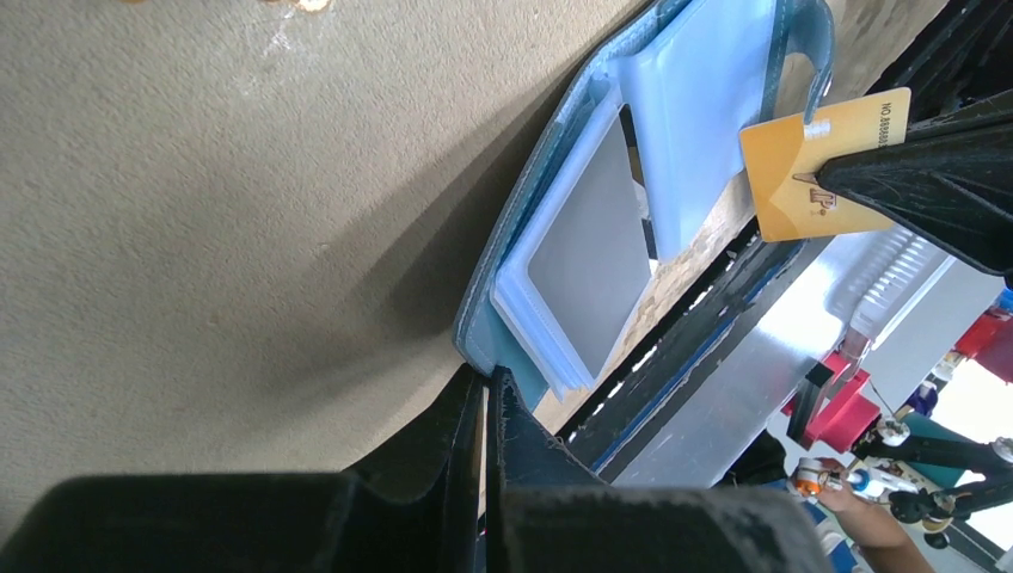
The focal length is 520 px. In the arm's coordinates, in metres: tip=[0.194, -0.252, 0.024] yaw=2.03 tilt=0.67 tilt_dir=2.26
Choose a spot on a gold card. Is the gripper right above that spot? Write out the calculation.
Gold card: pixel (812, 167)
Going straight down, the gripper lands at: (450, 336)
Offset right in the image ≈ 0.159 m
Offset up in the image ≈ 0.021 m
Image right, in the arm's axes = (cos(yaw), sin(yaw)) = (cos(2.03), sin(2.03)) = (-0.443, 0.896)
Image up, in the arm's axes = (-sin(yaw), cos(yaw)) = (-0.896, -0.443)
Move = offset right × image right + offset up × image up = 0.159 × (-0.443, 0.896) + 0.021 × (-0.896, -0.443) = (-0.089, 0.133) m
Target = tip + move = (0.194, -0.252) + (-0.089, 0.133) = (0.105, -0.119) m
Length of the move = √((-0.089)² + 0.133²) = 0.160 m
Lined up (within 0.02 m)? 0.160 ≥ 0.02, so no
